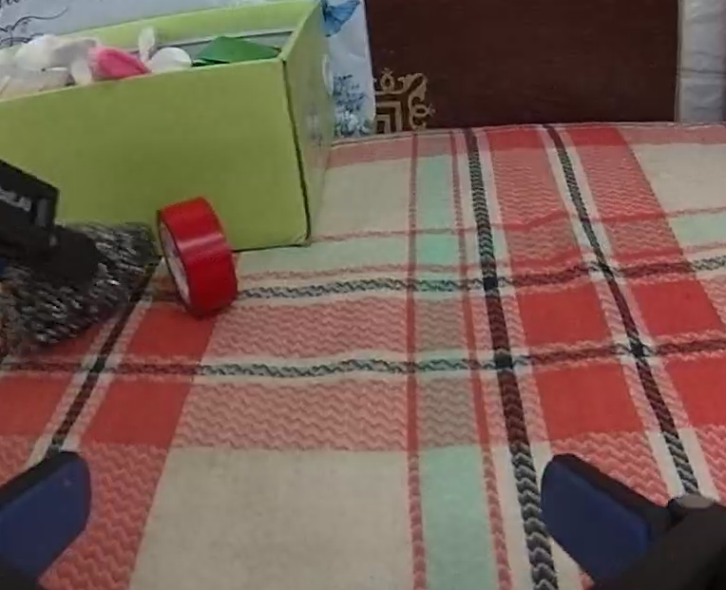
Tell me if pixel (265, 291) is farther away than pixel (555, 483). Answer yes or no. yes
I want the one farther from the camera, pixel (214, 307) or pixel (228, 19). pixel (228, 19)
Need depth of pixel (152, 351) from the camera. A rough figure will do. 10in
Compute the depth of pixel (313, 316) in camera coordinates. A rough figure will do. 11in
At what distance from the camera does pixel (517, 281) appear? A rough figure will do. 11in
